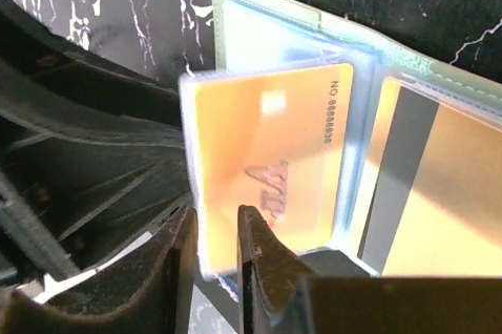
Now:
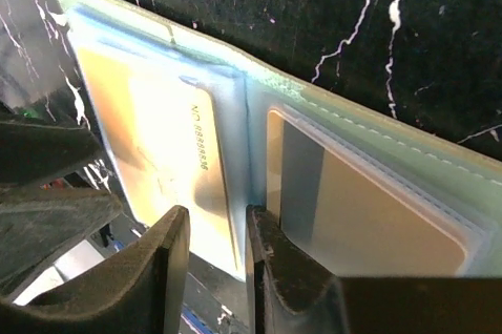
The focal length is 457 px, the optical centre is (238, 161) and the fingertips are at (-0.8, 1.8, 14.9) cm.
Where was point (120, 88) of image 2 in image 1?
[257, 67]
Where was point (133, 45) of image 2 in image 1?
[282, 29]
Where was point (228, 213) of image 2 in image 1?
[338, 179]
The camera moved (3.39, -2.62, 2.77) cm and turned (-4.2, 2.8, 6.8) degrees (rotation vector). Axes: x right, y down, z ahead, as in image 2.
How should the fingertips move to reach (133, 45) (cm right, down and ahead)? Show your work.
Same point in image 1: (282, 29)
Lens distortion: small
With the camera's turn undone = (282, 29) rotated by (4.2, -2.8, -6.8) degrees = (242, -11)
Disparity in x = 242 - 133 = 109 px
Pixels from centre = 242 - 238 = 4 px
Depth = (focal length * move right - pixels from centre * move ahead) / disparity = (457 * 3.39 - 4 * 2.77) / 109 = (1549.23 - 11.08) / 109 = 1538.15 / 109 = 14.1 cm
Right of the camera = (x - centre x) * depth / focal length = (133 - 238) * 14.1 / 457 = -3.2 cm
Down from the camera = (y - centre y) * depth / focal length = (45 - 161) * 14.1 / 457 = -3.6 cm
From the fingertips = (right, down, depth) - fingertips = (-3.2, -3.6, 14.1) - (-0.8, 1.8, 14.9) = (-2.4, -5.4, -0.8) cm
Between the fingers? no
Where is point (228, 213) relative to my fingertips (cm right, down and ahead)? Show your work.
Same point in image 1: (338, 179)
Lens distortion: small
With the camera's turn undone = (338, 179) rotated by (4.2, -2.8, -6.8) degrees = (314, 135)
Disparity in x = 314 - 228 = 86 px
Pixels from centre = 314 - 238 = 76 px
Depth = (focal length * move right - pixels from centre * move ahead) / disparity = (457 * 3.39 - 76 * 2.77) / 86 = (1549.23 - 210.52) / 86 = 1338.71 / 86 = 15.6 cm
Right of the camera = (x - centre x) * depth / focal length = (228 - 238) * 15.6 / 457 = -0.3 cm
Down from the camera = (y - centre y) * depth / focal length = (213 - 161) * 15.6 / 457 = 1.8 cm
From the fingertips = (right, down, depth) - fingertips = (-0.3, 1.8, 15.6) - (-0.8, 1.8, 14.9) = (0.5, 0.0, 0.7) cm
Between the fingers? yes
